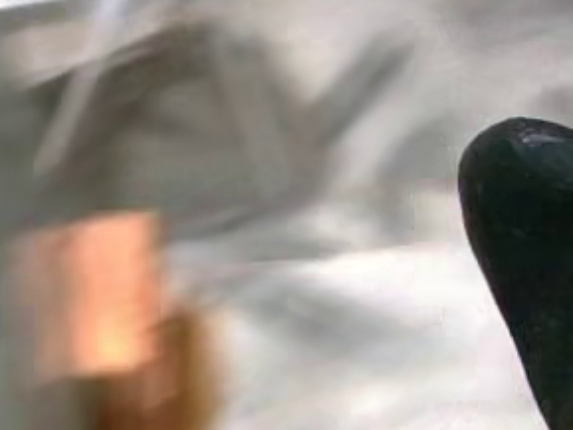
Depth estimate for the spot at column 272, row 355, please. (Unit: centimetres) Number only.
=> 101.9
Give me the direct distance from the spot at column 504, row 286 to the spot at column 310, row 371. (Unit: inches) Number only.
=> 36.4
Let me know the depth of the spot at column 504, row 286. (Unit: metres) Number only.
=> 0.099
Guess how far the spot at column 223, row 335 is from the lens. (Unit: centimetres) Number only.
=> 103.8
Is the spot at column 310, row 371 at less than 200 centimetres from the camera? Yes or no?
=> Yes.
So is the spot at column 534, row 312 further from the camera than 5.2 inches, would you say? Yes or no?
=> No.
